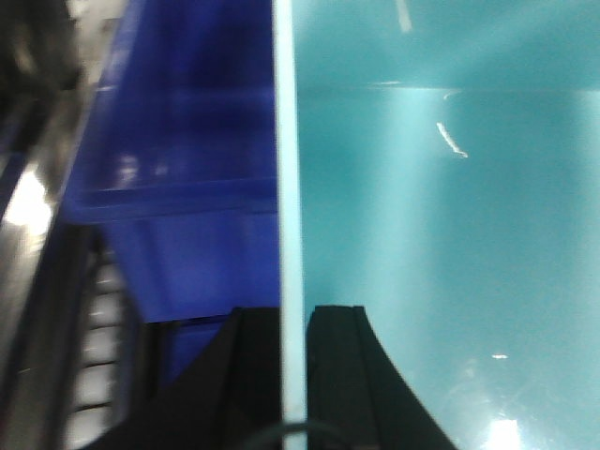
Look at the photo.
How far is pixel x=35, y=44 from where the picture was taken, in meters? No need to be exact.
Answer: 0.63 m
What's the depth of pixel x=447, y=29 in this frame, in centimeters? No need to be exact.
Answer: 22 cm
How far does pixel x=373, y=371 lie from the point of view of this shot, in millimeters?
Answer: 87 mm
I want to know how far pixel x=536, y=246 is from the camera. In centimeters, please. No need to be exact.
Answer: 21 cm
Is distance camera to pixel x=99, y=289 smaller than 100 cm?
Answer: yes
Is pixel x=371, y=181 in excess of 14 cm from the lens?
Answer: yes
